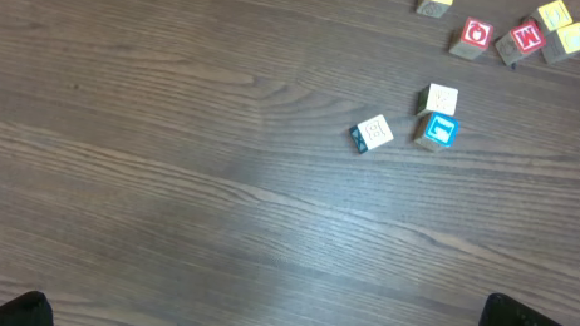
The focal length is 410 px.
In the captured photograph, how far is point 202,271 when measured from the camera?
429 mm

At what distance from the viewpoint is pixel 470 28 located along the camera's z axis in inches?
18.38

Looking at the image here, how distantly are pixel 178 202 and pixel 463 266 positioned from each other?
317mm

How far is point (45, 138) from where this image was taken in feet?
1.431

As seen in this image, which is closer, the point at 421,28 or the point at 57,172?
the point at 57,172

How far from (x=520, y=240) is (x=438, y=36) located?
248mm

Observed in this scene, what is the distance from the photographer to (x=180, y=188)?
0.441 meters

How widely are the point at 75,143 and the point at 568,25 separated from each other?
1.849 feet

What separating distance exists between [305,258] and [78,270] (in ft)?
0.802

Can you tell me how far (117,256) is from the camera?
423 millimetres

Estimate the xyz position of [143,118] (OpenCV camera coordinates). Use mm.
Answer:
(-165, -50, 449)

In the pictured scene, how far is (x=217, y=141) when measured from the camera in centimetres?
45.2

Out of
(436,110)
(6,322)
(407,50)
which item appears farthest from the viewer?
(407,50)

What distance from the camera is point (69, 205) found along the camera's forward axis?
42.7 cm

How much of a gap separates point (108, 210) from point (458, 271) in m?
0.386

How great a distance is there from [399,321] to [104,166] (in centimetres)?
36.1

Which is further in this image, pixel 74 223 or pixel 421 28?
pixel 421 28

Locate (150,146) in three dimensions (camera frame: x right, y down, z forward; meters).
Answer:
(-0.156, -0.019, 0.445)

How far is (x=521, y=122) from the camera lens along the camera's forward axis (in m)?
0.486

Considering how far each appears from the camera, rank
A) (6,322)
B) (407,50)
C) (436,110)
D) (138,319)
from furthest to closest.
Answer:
(407,50) → (436,110) → (138,319) → (6,322)

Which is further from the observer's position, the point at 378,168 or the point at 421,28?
the point at 421,28

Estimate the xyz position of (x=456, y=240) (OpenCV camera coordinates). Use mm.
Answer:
(181, 85, 457)

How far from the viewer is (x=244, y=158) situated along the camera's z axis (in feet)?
1.482
